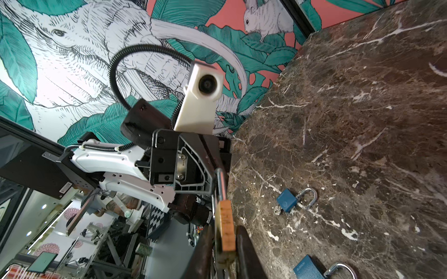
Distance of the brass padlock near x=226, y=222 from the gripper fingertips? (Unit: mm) 15mm in a straight line.
